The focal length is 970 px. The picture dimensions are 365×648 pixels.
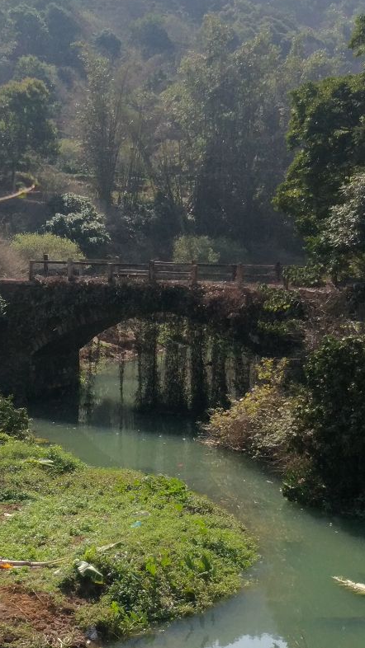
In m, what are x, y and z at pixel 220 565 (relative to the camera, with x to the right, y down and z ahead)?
(0.60, 3.79, 15.11)

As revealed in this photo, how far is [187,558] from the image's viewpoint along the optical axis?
14.6m

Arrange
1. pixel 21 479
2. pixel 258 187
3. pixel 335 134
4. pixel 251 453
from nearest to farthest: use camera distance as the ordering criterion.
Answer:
pixel 21 479 < pixel 251 453 < pixel 335 134 < pixel 258 187

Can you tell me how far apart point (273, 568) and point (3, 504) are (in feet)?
16.7

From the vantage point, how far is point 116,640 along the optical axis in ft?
40.5

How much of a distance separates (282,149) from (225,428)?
118 ft

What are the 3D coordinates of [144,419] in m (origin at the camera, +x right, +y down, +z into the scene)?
(-1.22, 3.04, 30.74)

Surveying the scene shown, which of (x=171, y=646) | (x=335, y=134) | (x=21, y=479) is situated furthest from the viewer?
(x=335, y=134)

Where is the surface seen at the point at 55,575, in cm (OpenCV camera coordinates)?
(-179, 356, 1354)

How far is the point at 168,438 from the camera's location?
27842 millimetres

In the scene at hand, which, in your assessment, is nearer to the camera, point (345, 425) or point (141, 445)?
point (345, 425)

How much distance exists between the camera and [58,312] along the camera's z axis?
3192 cm

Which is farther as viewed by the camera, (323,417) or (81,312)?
(81,312)

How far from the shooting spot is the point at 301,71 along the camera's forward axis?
6218cm

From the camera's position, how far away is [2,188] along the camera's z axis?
56.5 meters

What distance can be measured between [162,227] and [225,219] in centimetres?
385

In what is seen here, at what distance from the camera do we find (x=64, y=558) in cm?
1432

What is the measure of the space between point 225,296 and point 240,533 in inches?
521

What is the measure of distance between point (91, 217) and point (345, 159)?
2462cm

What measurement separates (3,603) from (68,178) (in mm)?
51216

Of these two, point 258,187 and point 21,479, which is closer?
point 21,479

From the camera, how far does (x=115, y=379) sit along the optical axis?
39.3 meters

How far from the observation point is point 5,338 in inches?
1262
